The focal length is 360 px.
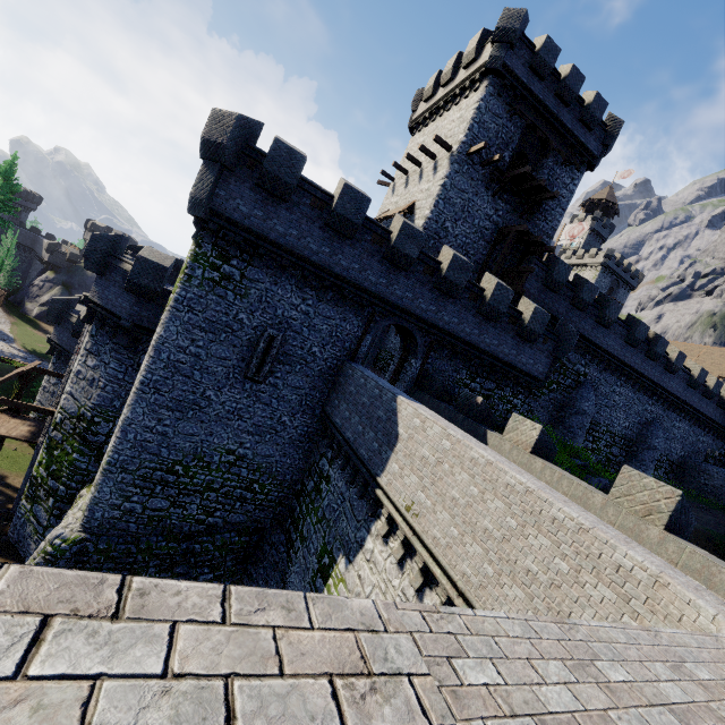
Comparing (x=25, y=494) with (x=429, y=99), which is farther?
(x=429, y=99)

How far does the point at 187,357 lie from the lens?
14.9m

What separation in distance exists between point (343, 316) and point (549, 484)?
34.9 ft

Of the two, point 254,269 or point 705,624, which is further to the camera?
point 254,269

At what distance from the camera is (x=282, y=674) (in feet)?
4.23

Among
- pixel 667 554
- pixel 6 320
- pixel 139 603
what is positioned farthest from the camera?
pixel 6 320

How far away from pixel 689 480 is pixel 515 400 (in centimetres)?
2636

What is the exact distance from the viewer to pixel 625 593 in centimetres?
509

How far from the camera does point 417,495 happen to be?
31.1 ft

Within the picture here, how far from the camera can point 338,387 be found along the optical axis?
16.6m

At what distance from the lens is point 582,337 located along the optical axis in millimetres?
26094

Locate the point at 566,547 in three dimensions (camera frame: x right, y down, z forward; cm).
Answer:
(336, 304, 595)

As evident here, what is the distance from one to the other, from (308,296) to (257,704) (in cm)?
1565

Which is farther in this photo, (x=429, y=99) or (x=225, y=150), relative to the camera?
(x=429, y=99)

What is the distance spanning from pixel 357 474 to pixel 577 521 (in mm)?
8407

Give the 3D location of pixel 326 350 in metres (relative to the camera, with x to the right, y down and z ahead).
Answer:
(-1.67, -0.56, 17.00)

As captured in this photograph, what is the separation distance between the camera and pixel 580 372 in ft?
90.2

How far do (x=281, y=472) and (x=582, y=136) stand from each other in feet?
94.1

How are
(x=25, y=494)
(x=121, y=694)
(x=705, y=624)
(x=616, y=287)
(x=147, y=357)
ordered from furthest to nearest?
(x=616, y=287) > (x=25, y=494) > (x=147, y=357) > (x=705, y=624) > (x=121, y=694)

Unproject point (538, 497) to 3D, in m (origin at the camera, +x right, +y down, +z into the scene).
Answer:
(3.24, 2.49, 6.66)

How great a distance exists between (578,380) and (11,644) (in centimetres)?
3177

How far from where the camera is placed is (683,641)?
9.93ft

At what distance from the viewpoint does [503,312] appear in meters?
19.0
